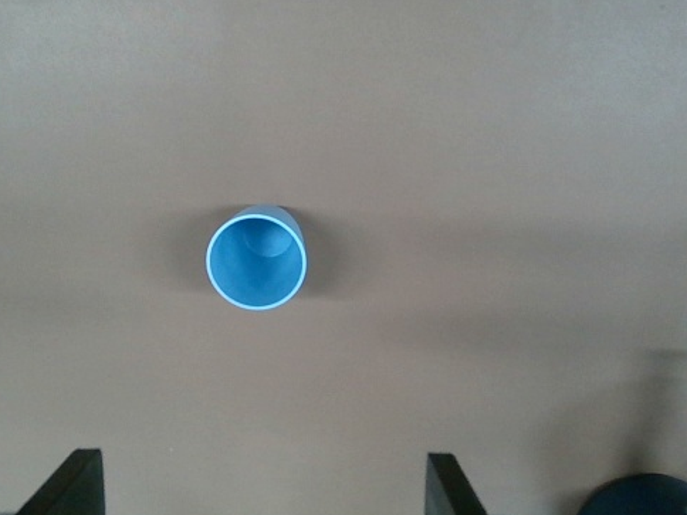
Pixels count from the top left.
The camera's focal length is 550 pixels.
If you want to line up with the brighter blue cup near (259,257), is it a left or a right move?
left
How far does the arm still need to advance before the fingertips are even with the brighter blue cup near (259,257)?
Close to 37.0 cm.
